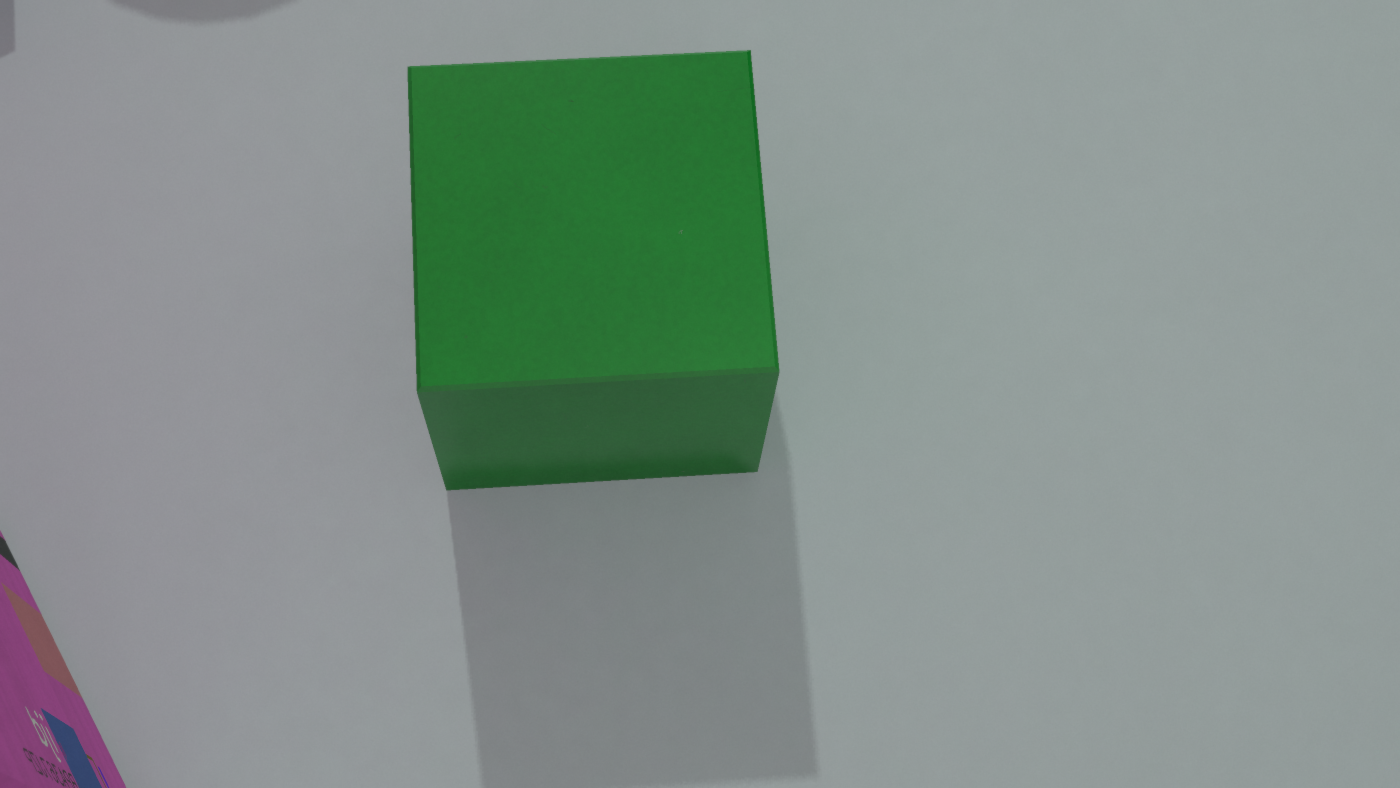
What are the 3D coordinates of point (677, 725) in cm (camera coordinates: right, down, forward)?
(-0.3, 4.2, 25.9)

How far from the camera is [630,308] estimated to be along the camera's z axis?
233mm

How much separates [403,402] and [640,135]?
0.182 ft

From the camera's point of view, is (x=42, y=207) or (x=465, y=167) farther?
(x=42, y=207)

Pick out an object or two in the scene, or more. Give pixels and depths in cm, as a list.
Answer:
- block (590, 268): 23.4 cm

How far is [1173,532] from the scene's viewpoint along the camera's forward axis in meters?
0.269

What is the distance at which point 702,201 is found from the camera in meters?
0.237

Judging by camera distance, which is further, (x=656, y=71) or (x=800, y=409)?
(x=800, y=409)

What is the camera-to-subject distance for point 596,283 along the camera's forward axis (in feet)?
0.766

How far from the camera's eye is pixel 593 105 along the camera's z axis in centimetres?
24.1

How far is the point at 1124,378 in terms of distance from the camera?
276 mm

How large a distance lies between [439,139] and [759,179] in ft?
0.124

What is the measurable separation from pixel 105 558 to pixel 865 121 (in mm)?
119

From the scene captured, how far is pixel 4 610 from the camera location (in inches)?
9.24

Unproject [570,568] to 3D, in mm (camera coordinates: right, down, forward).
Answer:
(-17, 23, 265)

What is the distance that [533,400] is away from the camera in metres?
0.235

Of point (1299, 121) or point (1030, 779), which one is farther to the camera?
point (1299, 121)
